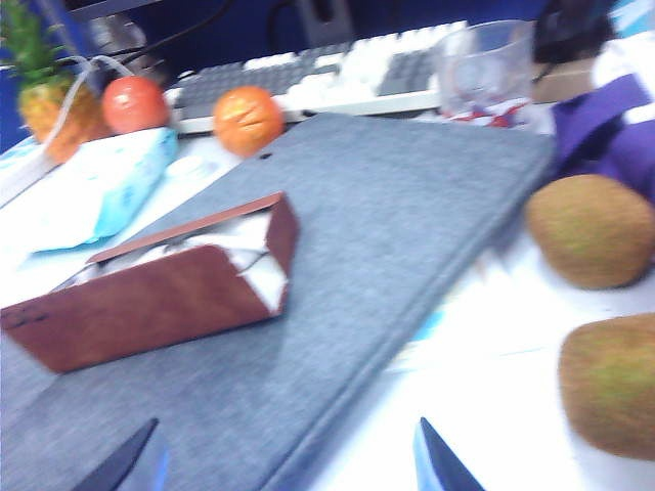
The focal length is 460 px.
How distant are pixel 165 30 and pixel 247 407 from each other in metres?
0.68

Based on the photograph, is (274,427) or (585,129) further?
(585,129)

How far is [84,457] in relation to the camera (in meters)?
0.23

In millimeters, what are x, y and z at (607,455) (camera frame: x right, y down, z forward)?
(114, 88, 194)

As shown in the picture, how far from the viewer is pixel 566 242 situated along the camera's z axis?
0.25 m

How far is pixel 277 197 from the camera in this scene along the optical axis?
1.001 ft

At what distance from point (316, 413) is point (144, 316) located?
0.11 meters

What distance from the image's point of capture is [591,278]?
0.25m

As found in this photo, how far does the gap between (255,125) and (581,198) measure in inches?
13.51

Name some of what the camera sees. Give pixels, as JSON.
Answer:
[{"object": "clear cup", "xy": [481, 67]}]

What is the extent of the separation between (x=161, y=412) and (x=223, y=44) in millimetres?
633

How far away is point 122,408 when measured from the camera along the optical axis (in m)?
0.25

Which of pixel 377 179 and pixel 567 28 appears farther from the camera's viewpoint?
pixel 567 28

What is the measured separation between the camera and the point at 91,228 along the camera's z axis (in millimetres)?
441

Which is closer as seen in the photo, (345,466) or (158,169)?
(345,466)

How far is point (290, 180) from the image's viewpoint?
0.39 meters

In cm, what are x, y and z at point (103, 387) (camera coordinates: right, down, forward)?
(-13.3, 8.3, 27.1)

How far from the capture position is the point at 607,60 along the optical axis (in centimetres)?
33.4
